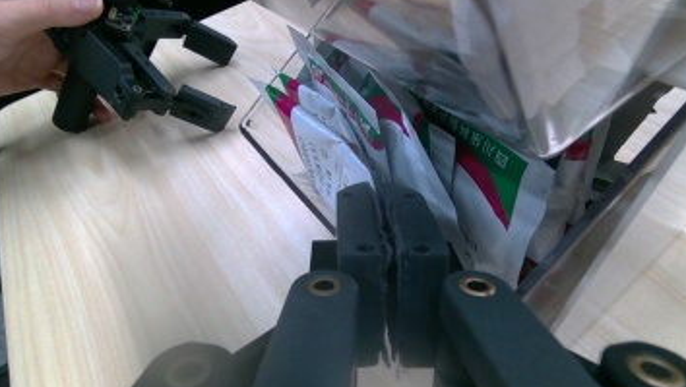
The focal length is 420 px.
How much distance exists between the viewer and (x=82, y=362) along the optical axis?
0.650 feet

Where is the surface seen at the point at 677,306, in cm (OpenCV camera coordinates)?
(13.8, 4.7, 17.4)

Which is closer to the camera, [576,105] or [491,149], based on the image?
[576,105]

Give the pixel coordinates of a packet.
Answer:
[467, 192]

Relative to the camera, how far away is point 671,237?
0.593ft

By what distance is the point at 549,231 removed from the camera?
0.350 ft

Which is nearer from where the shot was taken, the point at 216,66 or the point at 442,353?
the point at 442,353

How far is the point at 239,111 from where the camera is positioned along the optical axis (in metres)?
0.320

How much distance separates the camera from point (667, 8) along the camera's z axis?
63 mm

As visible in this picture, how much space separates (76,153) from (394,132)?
296 mm

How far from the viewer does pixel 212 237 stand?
239 millimetres

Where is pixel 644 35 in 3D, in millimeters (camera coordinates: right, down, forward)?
(46, -24, 64)

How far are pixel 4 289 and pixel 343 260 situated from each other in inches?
9.94

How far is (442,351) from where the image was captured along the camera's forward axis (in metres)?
0.076

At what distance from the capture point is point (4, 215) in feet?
0.921

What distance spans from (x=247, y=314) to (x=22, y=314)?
0.418ft

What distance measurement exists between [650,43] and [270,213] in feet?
0.663
